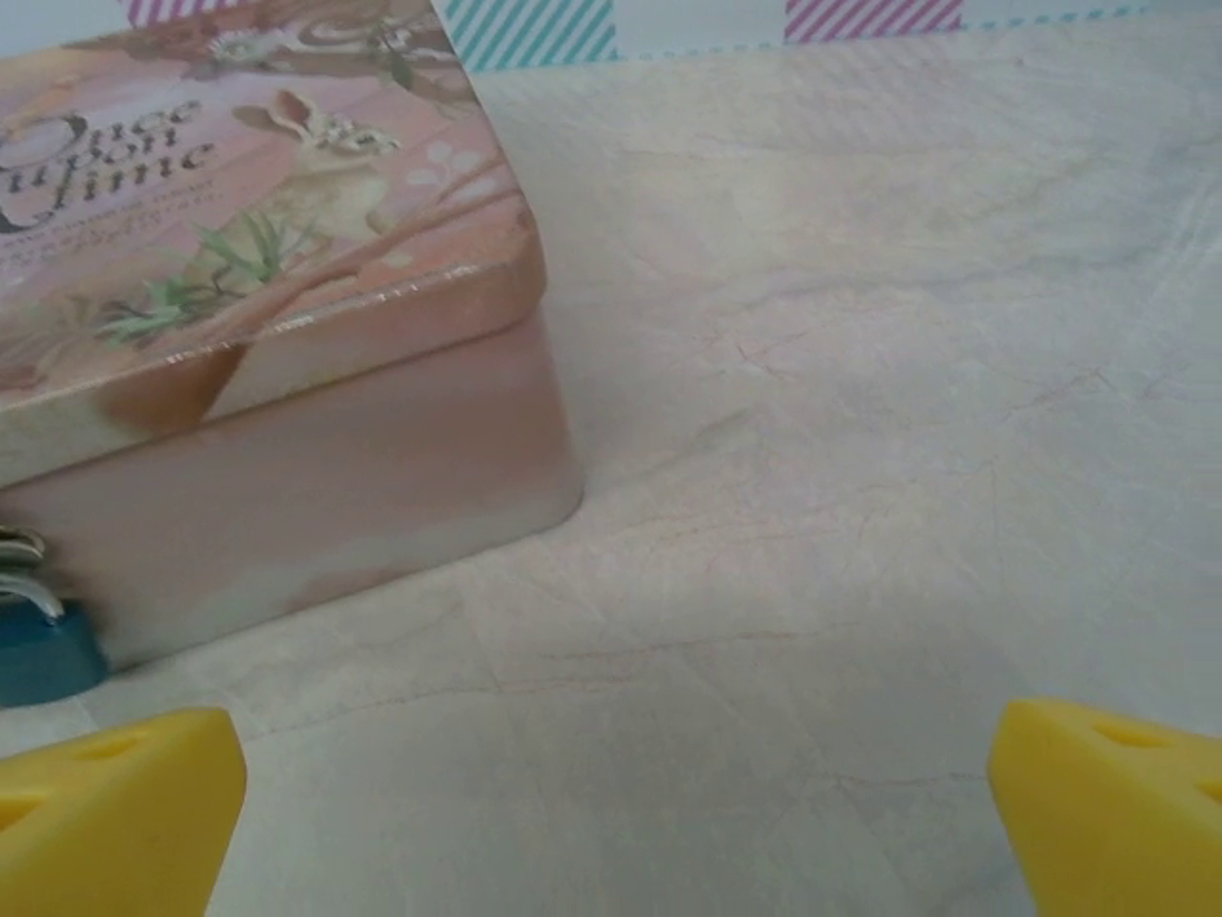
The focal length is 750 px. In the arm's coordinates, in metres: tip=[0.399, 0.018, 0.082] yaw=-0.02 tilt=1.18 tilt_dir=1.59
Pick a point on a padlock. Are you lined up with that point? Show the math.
Padlock: at (52, 660)
Spot straight below the gripper: (647, 879)
Error right in the image ≈ -0.125 m
Error up in the image ≈ 0.038 m
Image right, in the arm's axes = (cos(yaw), sin(yaw)) = (cos(-0.02), sin(-0.02)) = (1.000, -0.020)
Image up, in the arm's axes = (-sin(yaw), cos(yaw)) = (0.020, 1.000)
Move = error right × image right + error up × image up = -0.125 × (1.000, -0.020) + 0.038 × (0.020, 1.000) = (-0.124, 0.041) m
Goal = tip + move = (0.399, 0.018) + (-0.124, 0.041) = (0.275, 0.059) m
Distance to move = √((-0.124)² + 0.041²) = 0.131 m
Lined up (within 0.02 m)? 0.131 ≥ 0.02, so no
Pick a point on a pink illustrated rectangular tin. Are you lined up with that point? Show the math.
Pink illustrated rectangular tin: at (281, 400)
Spot straight below the gripper: (647, 879)
Error right in the image ≈ -0.062 m
Error up in the image ≈ 0.067 m
Image right, in the arm's axes = (cos(yaw), sin(yaw)) = (cos(-0.02), sin(-0.02)) = (1.000, -0.020)
Image up, in the arm's axes = (-sin(yaw), cos(yaw)) = (0.020, 1.000)
Move = error right × image right + error up × image up = -0.062 × (1.000, -0.020) + 0.067 × (0.020, 1.000) = (-0.061, 0.068) m
Goal = tip + move = (0.399, 0.018) + (-0.061, 0.068) = (0.338, 0.086) m
Distance to move = √((-0.061)² + 0.068²) = 0.091 m
Lined up (within 0.02 m)? 0.091 ≥ 0.02, so no
